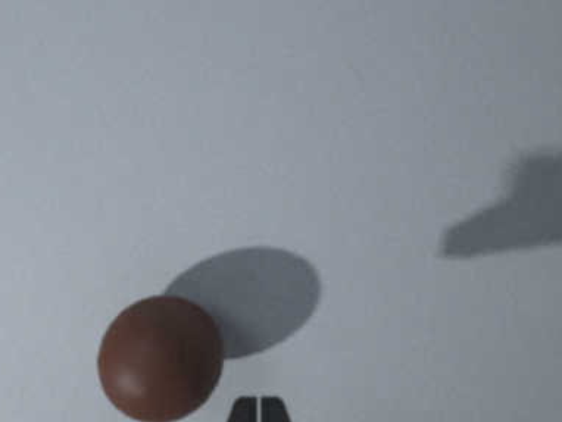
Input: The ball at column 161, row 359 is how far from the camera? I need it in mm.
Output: about 167 millimeters
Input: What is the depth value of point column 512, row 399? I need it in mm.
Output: about 242 millimeters
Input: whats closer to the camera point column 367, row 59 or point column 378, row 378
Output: point column 367, row 59
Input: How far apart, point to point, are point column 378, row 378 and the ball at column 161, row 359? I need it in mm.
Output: about 131 millimeters
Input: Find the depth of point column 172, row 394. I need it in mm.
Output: about 168 millimeters
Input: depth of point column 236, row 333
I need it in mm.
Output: about 226 millimeters
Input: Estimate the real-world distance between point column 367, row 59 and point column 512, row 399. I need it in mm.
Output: about 209 millimeters
